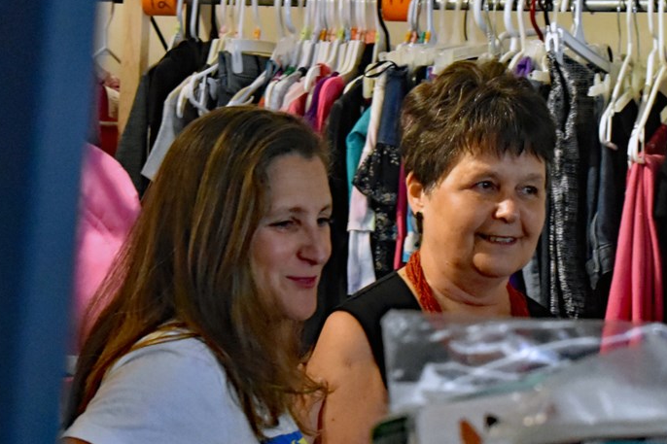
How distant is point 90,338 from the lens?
2553mm

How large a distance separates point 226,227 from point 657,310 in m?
2.37

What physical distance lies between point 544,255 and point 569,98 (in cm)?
36

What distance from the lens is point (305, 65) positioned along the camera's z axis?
5.75 m

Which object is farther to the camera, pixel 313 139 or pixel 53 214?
pixel 313 139

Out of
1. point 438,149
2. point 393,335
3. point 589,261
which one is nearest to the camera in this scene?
point 393,335

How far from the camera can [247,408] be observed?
2.30 metres

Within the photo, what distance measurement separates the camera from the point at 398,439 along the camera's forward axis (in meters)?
0.96

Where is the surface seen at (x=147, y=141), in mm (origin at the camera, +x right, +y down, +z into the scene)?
(-494, -214, 5844)

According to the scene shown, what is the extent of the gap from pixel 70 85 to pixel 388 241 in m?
4.52

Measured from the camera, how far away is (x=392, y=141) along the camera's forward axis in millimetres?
5021

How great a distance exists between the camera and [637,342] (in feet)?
3.16

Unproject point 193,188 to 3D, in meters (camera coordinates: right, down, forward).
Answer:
(-0.17, -0.04, 2.61)

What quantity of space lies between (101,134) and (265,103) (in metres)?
1.03

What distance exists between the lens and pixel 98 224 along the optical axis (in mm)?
5314

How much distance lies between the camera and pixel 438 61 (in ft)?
17.2

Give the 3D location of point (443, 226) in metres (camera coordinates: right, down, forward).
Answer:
(0.17, 0.01, 3.38)

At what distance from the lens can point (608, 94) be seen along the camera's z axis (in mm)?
5011

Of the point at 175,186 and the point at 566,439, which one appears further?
the point at 175,186

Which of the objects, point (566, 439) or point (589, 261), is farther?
point (589, 261)

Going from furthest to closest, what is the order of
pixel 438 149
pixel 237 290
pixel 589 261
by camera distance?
pixel 589 261
pixel 438 149
pixel 237 290

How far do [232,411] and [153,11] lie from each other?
162 inches

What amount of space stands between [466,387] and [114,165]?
452 cm
